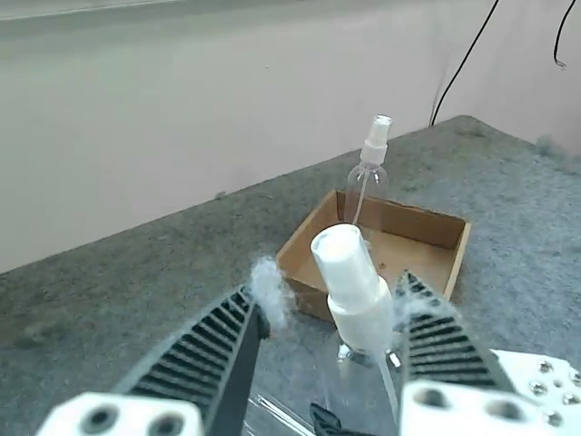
Give me the range from the camera to point (x=163, y=367).
3.6in.

Work out how far point (x=492, y=247) is from point (x=368, y=211).
5.6in.

What's the depth of point (x=303, y=123) in this frame?
22.0in.

